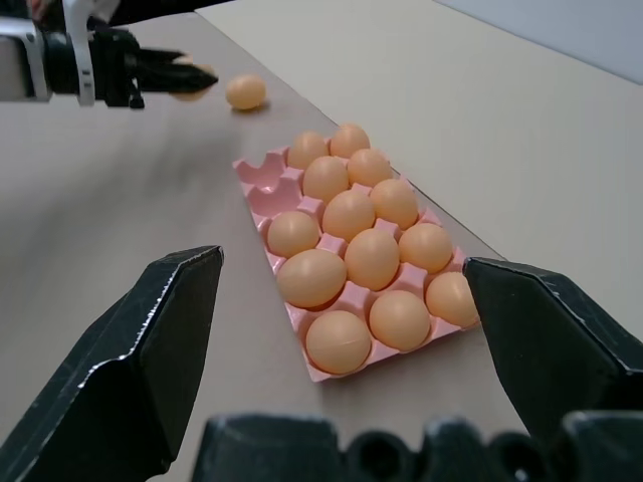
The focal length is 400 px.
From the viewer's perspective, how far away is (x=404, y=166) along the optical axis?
0.41 m

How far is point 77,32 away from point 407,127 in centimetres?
33.5

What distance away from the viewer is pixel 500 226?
35.0 cm

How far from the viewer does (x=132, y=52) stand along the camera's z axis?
34.4 cm

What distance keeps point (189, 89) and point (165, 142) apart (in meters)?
0.09

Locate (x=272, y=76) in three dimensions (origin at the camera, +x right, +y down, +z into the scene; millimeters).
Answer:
(-62, -231, 564)

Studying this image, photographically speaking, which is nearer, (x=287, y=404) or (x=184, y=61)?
(x=287, y=404)

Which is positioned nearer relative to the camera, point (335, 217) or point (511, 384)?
point (511, 384)

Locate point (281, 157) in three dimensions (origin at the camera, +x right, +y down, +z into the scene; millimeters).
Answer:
(-33, -79, 384)

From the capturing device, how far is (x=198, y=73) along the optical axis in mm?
385

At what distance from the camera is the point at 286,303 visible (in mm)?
271

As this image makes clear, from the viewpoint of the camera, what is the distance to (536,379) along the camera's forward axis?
2.86 inches

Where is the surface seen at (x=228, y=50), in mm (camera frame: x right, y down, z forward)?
(-141, -302, 635)

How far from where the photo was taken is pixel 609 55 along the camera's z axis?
53.3 centimetres

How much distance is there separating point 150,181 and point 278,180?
0.15m

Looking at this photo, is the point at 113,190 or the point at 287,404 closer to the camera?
the point at 287,404

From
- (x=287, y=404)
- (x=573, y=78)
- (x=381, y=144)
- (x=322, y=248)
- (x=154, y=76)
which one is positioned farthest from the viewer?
(x=573, y=78)

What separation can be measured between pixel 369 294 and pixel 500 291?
0.18m

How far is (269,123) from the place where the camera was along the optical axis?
1.581 feet

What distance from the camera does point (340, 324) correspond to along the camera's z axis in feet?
0.80

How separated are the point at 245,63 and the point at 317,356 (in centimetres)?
50.0

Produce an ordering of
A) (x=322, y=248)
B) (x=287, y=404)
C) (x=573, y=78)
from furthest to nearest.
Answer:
(x=573, y=78)
(x=322, y=248)
(x=287, y=404)

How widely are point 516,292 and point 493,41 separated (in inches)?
26.80
